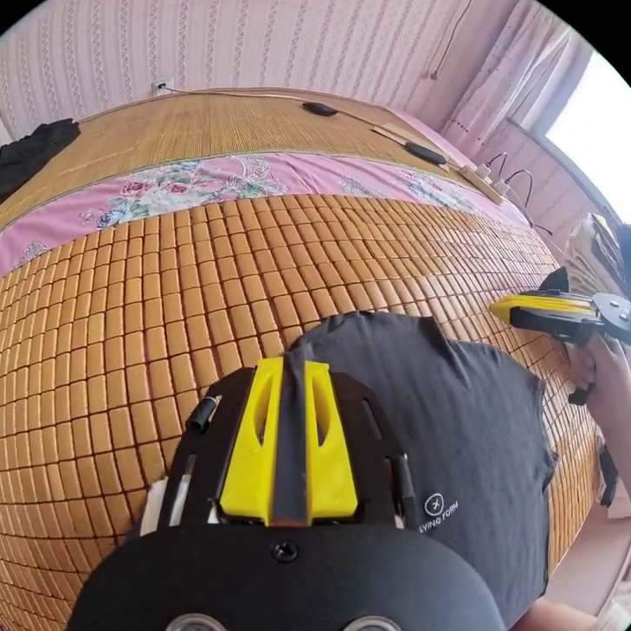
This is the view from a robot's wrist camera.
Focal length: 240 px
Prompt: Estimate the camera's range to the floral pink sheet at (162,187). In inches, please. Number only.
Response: 15.4

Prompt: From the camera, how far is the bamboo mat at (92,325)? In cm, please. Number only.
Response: 22.6

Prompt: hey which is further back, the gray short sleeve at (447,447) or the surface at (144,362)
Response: gray short sleeve at (447,447)

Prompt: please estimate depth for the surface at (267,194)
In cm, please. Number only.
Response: 42.5

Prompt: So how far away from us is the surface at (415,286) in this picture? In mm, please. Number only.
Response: 386

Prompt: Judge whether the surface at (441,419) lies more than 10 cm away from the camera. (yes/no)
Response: Yes

